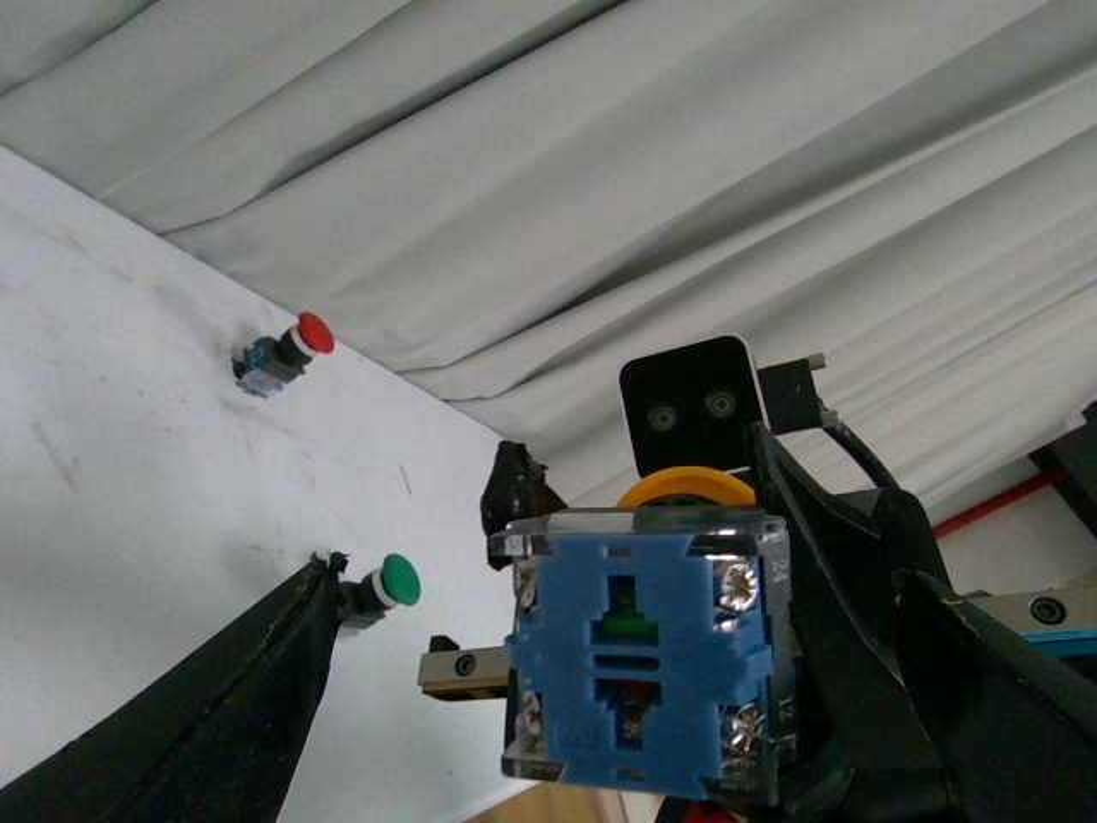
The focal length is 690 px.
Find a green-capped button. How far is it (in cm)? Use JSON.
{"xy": [398, 578], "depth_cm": 46.2}
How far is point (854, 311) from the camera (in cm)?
92.9
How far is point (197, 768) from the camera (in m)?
0.067
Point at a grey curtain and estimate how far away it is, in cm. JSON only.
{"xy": [720, 155], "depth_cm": 64.4}
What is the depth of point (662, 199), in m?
0.674
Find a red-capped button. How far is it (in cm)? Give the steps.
Pixel: (311, 335)
Opposite edges: (299, 318), (331, 351)
Size in pixels = sqrt((331 - 299)^2 + (351 - 318)^2) = 46 px
Physical size ≈ 3.5 cm
Depth = focal length * physical size / size in pixels = 690 * 3.5 / 46 = 52.5 cm
